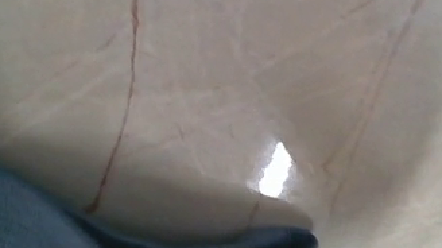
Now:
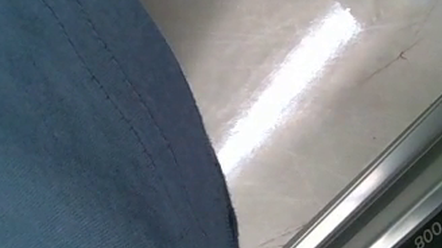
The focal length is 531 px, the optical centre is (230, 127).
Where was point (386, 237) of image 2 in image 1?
out of view
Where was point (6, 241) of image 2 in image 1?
out of view
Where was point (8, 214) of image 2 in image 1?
out of view
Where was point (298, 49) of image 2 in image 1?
out of view
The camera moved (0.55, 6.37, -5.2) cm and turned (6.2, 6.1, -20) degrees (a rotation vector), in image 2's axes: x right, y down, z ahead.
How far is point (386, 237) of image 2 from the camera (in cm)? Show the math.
Same point in image 1: out of view, so can't triangulate
Depth ≈ 19.1 cm
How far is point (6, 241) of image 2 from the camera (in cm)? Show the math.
Same point in image 1: out of view, so can't triangulate
Depth ≈ 17.7 cm
